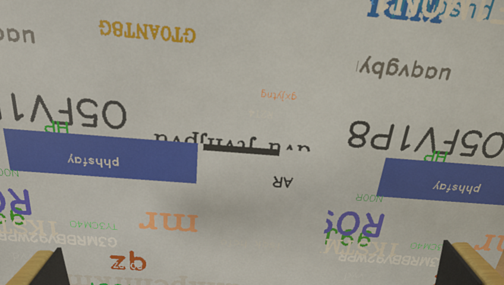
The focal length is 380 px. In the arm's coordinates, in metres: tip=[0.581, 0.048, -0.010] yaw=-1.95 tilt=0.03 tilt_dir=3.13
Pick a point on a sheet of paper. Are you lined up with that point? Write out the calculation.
Sheet of paper: at (251, 139)
Going straight down, the gripper lands at: (251, 205)
Gap right in the picture ≈ 0.001 m
Gap up in the picture ≈ 0.025 m
Picture right, in the arm's axes = (cos(yaw), sin(yaw)) = (cos(-1.95), sin(-1.95)) = (-0.370, -0.929)
Picture up, in the arm's axes = (-sin(yaw), cos(yaw)) = (0.929, -0.370)
Move = gap right · picture right + gap up · picture up = 0.001 · (-0.370, -0.929) + 0.025 · (0.929, -0.370) = (0.023, -0.010) m
Goal = tip + move = (0.581, 0.048) + (0.023, -0.010) = (0.604, 0.038) m
Distance to move = √(0.023² + (-0.010)²) = 0.025 m
Lined up (within 0.02 m)? 0.025 ≥ 0.02, so no
